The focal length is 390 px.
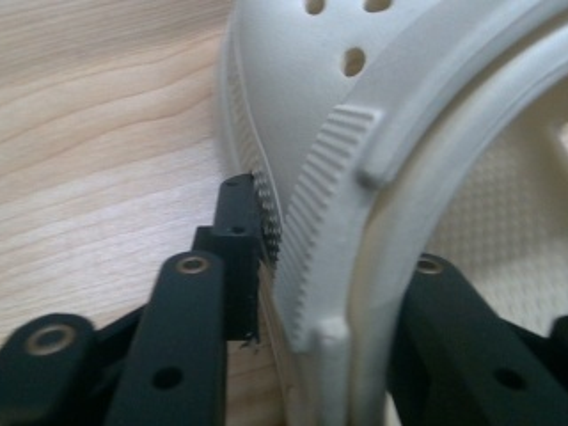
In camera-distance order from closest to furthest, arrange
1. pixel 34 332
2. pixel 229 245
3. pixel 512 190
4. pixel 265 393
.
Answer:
pixel 34 332, pixel 229 245, pixel 265 393, pixel 512 190

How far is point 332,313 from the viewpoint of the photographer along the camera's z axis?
6.8 centimetres

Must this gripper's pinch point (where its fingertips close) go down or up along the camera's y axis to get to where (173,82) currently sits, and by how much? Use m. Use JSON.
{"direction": "up", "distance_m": 0.062}

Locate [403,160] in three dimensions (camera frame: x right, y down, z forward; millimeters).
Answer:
(19, -8, 63)

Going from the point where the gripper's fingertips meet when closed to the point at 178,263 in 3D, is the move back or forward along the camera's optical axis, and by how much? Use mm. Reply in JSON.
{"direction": "back", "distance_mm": 38}

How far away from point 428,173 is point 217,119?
0.107 m

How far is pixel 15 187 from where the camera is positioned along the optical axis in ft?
0.461

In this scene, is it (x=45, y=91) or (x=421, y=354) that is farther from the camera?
(x=45, y=91)

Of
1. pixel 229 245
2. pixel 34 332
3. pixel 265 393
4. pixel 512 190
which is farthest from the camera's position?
pixel 512 190

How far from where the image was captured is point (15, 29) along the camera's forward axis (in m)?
0.161

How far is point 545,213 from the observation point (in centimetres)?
14.3

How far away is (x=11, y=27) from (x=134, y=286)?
12.9 centimetres

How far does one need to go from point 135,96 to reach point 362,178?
0.411ft

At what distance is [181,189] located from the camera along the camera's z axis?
145mm

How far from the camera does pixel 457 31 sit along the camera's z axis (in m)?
0.060

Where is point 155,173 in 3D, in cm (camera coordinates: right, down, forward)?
(-5.0, -1.5, 14.6)

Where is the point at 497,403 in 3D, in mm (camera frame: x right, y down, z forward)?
(27, 24, 49)

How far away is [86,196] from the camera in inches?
5.56

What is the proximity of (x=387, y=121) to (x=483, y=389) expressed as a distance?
4.0 centimetres

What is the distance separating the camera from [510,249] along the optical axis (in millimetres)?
144

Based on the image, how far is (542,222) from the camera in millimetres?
143

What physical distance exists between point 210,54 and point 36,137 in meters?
0.078

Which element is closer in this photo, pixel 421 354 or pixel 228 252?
pixel 421 354

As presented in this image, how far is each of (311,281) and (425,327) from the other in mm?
20

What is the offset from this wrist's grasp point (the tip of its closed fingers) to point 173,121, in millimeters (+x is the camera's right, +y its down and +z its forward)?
(-48, -44, 39)

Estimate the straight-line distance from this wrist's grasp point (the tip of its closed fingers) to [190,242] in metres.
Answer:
0.045

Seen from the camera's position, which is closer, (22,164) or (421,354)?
(421,354)
